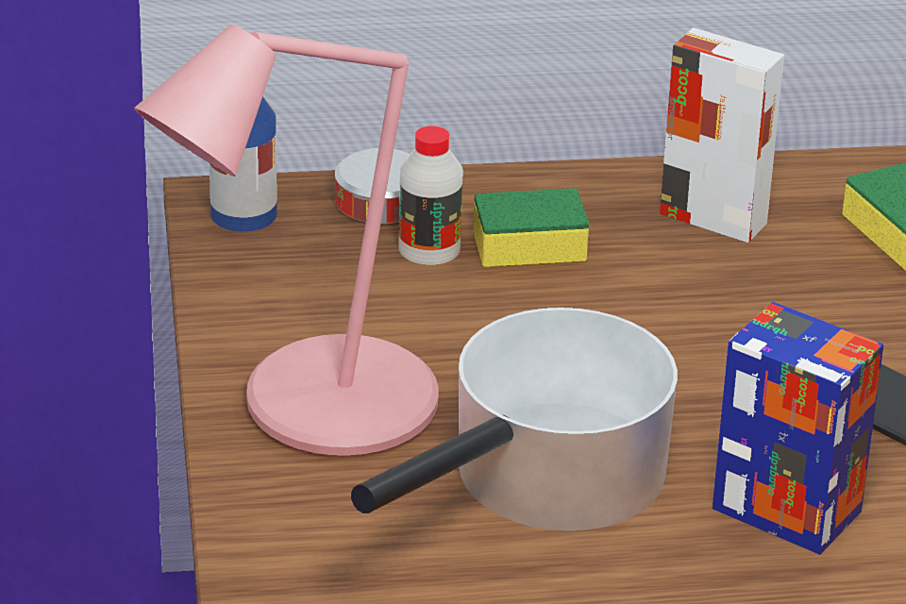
Who is nearer to the camera, the pot at column 556, row 393 or the surface at column 651, row 113? Format: JSON
Answer: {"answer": "pot at column 556, row 393"}
By what amount is the surface at column 834, row 297 deeper than the surface at column 815, row 454? Answer in feet. Format: JSON
Answer: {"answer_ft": 1.1}
please estimate depth for the sponge at column 530, row 227
Answer in feet. Format: JSON
Answer: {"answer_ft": 8.2}
Of the two, the surface at column 774, row 528 and the surface at column 761, row 27, which is closest to the camera? Format: JSON
Answer: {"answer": "surface at column 774, row 528"}
Range to the box at column 796, row 427? Answer in feet. Format: JSON
Answer: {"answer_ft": 7.0}
